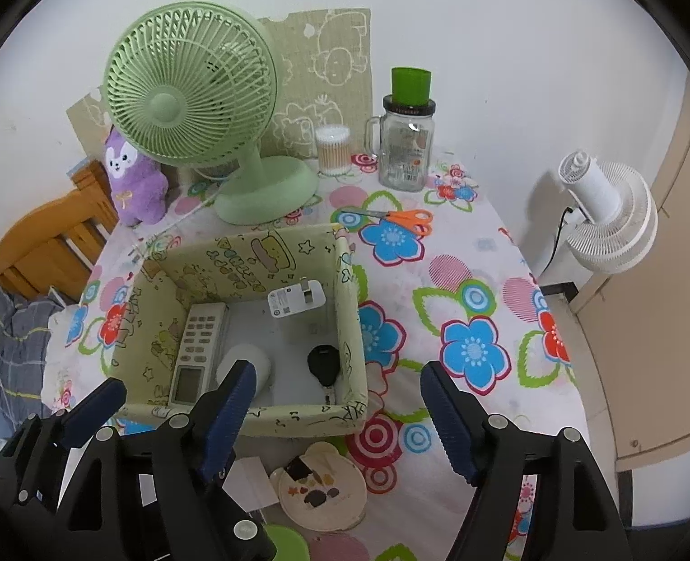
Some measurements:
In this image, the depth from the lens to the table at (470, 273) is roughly 31.7 cm.
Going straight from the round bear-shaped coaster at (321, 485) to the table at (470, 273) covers 28.3 cm.
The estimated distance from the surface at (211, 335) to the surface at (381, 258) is 21.4 cm.
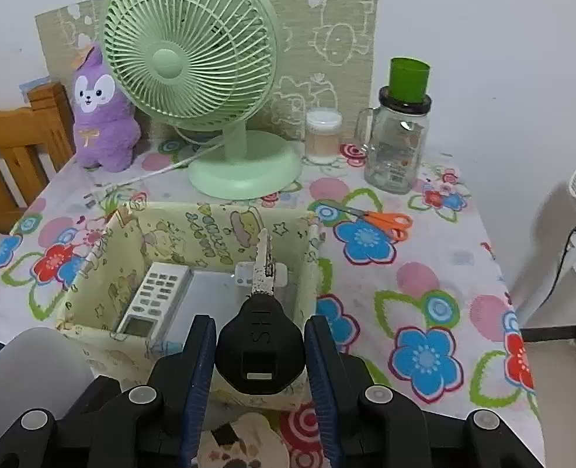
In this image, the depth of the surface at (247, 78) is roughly 35.2 cm.
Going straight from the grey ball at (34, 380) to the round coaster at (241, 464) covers 21.0 cm.
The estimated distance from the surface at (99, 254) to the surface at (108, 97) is 33.5 cm.
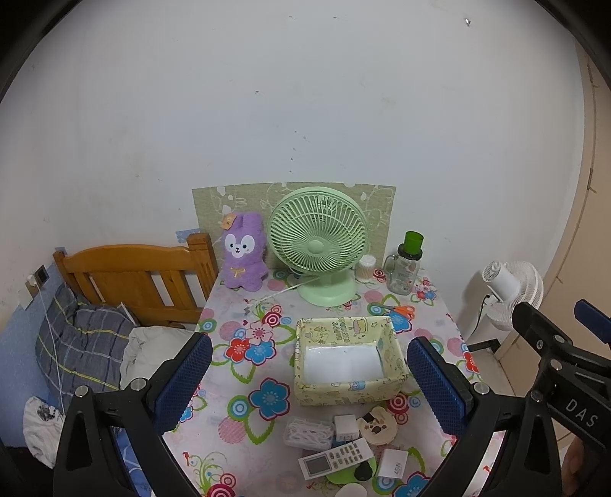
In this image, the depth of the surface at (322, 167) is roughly 60.6 cm.
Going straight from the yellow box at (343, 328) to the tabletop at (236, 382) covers 26.4 cm.
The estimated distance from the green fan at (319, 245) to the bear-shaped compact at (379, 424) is 38.4 cm.
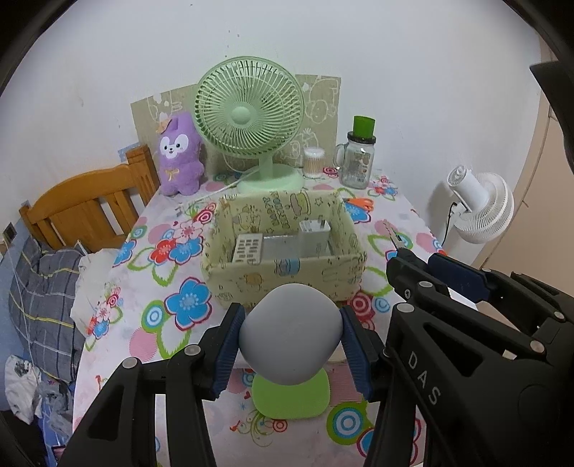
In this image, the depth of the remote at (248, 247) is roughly 36.4 cm.
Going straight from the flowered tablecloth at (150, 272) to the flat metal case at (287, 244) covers 26.9 cm.
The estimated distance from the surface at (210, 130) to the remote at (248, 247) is 24.6 cm.
